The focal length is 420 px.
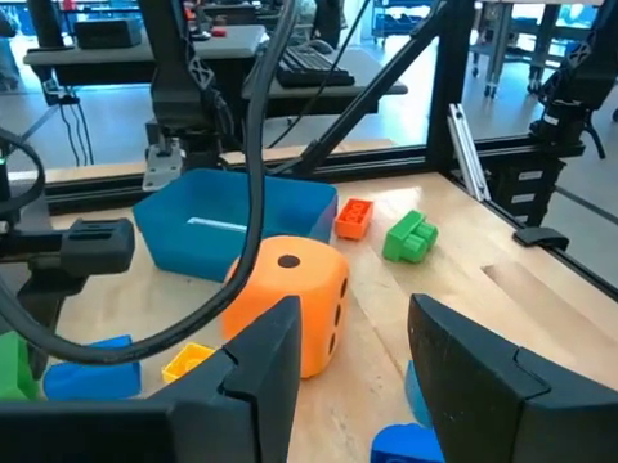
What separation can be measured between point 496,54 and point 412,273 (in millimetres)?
4559

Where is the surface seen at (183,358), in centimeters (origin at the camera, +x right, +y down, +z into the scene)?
(-9.1, 9.2, 30.0)

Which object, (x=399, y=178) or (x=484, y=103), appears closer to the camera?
(x=399, y=178)

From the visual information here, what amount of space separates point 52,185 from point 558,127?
79.7 cm

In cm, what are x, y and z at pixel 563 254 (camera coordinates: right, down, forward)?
(28.1, 2.5, 45.5)

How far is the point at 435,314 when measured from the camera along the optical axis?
0.09m

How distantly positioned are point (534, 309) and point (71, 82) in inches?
36.86

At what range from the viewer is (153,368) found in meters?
0.32

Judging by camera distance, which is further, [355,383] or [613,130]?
[613,130]

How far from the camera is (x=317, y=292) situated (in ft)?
0.91

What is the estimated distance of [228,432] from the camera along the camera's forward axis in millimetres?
48

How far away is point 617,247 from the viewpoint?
6.598ft

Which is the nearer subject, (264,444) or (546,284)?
(264,444)

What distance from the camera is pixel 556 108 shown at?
2.261 feet

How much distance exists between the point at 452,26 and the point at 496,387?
60.0 cm

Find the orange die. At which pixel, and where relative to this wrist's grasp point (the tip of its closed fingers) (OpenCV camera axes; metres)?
(312,286), offset (-0.009, 0.016, 0.169)

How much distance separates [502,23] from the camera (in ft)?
13.38

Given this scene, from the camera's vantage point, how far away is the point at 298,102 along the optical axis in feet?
2.90
